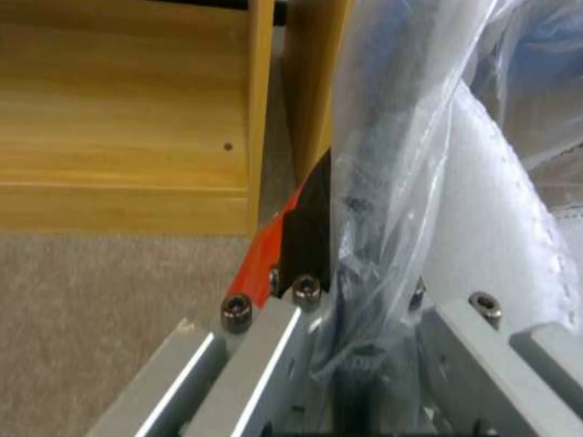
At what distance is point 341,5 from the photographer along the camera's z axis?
0.41 m

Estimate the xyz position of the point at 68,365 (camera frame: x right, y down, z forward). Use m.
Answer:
(-0.302, 0.148, 0.485)

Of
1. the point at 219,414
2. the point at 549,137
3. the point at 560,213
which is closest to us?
the point at 219,414

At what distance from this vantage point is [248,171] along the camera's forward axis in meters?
0.56

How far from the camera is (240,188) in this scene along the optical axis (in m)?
0.55

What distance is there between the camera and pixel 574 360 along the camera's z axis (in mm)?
69

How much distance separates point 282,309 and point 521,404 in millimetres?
51

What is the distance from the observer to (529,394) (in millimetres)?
63

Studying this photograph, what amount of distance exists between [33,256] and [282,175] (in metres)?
0.42

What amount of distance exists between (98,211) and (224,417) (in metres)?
0.57

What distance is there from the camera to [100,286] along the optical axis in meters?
0.54

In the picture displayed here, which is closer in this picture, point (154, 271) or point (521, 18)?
point (521, 18)

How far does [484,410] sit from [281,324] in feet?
0.14

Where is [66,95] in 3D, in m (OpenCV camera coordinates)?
(-0.369, -0.151, 0.576)

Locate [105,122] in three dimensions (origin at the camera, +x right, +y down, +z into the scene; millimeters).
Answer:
(-297, -115, 563)

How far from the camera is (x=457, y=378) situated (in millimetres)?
78

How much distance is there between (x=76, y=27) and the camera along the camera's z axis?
0.66 metres

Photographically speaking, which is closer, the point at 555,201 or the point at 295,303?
the point at 295,303

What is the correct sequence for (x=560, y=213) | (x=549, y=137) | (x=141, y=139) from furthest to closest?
(x=141, y=139) > (x=560, y=213) > (x=549, y=137)

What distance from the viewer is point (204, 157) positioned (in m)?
0.56

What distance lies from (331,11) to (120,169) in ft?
1.15

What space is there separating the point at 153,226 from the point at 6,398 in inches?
9.62
